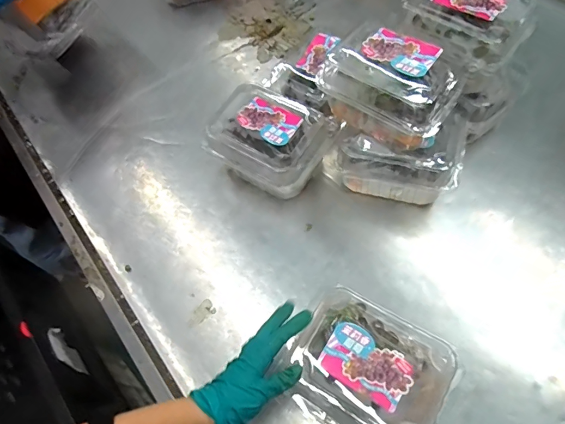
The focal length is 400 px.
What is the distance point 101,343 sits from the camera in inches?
53.29

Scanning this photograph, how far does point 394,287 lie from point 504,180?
0.270 metres

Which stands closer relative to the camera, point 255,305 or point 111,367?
point 255,305

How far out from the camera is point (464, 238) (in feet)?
1.980

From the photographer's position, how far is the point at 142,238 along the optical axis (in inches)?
25.68

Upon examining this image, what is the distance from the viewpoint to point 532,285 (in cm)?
55.4

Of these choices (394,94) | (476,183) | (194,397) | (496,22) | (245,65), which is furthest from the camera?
(245,65)

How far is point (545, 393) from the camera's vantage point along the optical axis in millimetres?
495

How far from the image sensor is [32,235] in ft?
3.558

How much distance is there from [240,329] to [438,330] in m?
0.271

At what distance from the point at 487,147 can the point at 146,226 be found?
1.936ft

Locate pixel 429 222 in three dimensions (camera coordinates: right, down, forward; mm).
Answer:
(228, 17, 628)

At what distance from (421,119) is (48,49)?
831mm

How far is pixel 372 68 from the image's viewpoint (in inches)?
20.46

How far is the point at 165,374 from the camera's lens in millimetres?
549

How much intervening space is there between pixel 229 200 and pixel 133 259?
178mm

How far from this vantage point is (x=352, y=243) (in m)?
0.616

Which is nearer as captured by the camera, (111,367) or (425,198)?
(425,198)

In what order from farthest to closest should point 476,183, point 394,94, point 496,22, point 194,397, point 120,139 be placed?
point 120,139 > point 476,183 > point 496,22 > point 394,94 > point 194,397

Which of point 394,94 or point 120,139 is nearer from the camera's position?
point 394,94

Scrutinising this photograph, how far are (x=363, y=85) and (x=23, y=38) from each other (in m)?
0.765

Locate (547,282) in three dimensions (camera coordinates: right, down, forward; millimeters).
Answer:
(365, 96, 556)

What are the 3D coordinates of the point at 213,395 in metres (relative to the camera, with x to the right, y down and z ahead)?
(-0.067, 0.178, 0.394)
